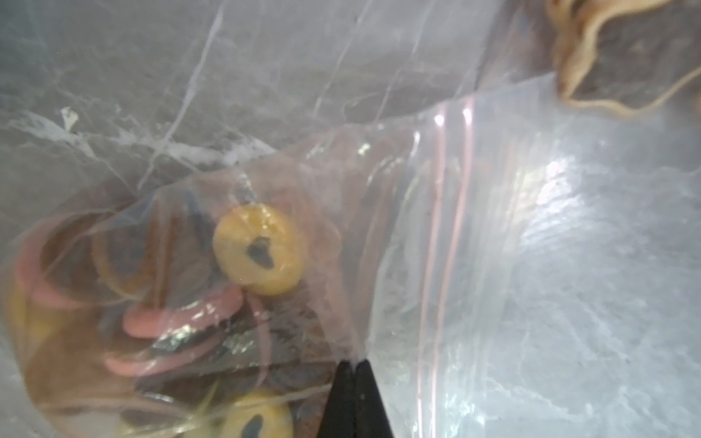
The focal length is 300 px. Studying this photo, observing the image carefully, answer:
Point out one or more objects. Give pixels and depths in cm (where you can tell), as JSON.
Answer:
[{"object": "small ziploc bag", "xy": [471, 229]}, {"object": "round cookies", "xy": [259, 248], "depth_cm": 9.8}, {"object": "tabletop", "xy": [121, 58], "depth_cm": 8.9}]

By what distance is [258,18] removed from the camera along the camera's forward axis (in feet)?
0.258

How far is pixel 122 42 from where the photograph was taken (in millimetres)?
87

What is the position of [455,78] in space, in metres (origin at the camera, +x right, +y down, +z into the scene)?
(0.027, -0.034, 0.075)

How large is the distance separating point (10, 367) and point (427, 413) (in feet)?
0.655

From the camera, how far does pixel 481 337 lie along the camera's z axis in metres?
0.103

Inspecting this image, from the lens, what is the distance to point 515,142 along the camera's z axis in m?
0.078

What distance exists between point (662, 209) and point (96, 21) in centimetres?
16.6

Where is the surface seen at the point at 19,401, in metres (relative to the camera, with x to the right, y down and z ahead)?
(-0.172, 0.089, 0.163)

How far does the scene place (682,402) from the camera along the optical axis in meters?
0.100

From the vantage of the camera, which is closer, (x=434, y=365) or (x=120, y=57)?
(x=120, y=57)

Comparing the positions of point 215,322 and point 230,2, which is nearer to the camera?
point 230,2

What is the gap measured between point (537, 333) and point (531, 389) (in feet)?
0.076

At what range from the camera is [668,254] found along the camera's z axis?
0.273 feet

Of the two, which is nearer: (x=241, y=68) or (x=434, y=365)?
(x=241, y=68)

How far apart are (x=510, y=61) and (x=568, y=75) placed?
13 millimetres

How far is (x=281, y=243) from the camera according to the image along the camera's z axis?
0.097m

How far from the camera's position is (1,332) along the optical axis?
0.144 m
